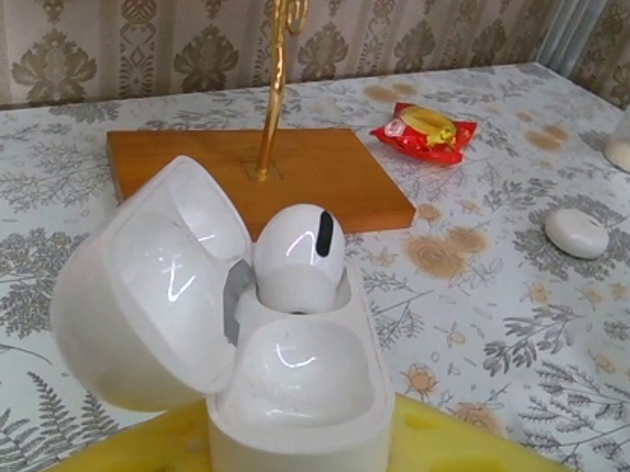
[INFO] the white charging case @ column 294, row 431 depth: 61 mm
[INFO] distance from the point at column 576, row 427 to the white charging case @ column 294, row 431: 333 mm
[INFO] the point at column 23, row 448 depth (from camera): 260 mm
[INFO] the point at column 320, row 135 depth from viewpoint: 507 mm
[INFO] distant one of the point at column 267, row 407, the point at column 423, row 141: the point at column 423, row 141
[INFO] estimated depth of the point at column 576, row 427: 345 mm
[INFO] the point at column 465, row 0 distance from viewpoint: 719 mm
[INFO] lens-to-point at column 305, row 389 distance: 67 mm
